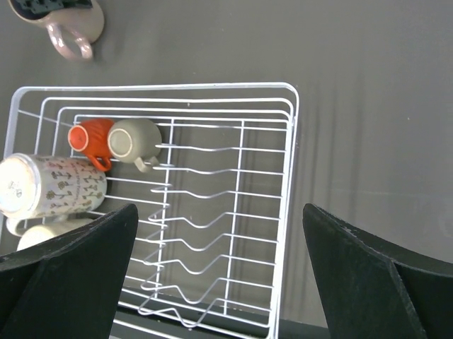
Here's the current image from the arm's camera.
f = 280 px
> Suppose the picture is drawn on a screen starting at its top row. Which shows up first, the handle @ (54, 28) or the red-orange cup @ (87, 137)?
the handle
> In an upside-down mirrored copy of this picture, flipped only top to bottom, which half holds the red-orange cup @ (87, 137): left or right?
left
